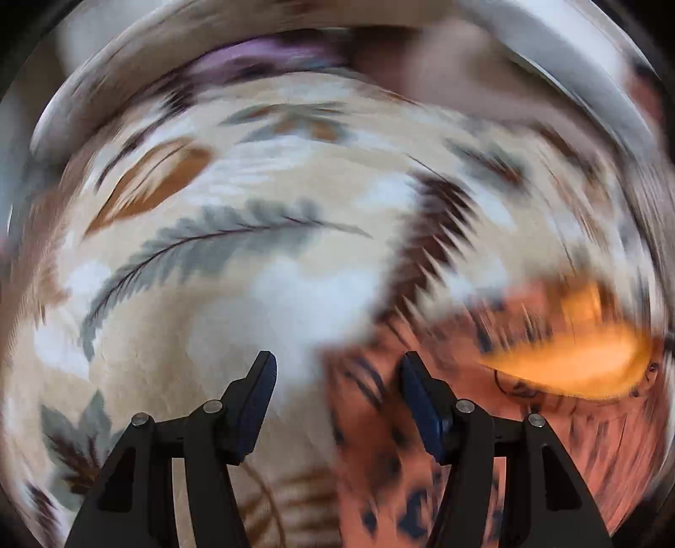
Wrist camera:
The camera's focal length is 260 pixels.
Q1. What is the distance between the camera and pixel (442, 104)?
A1. I'd estimate 12.6 inches.

Q2. From the camera, how far is pixel (444, 99)?
A2. It's 12.5 inches away.

Q3. If I'm looking through this camera, how far away is pixel (213, 287)?
A3. It's about 6.3 inches away.

Q4. depth check: pixel (519, 203) vs pixel (391, 410), which is farther
A4. Pixel (519, 203), by depth.

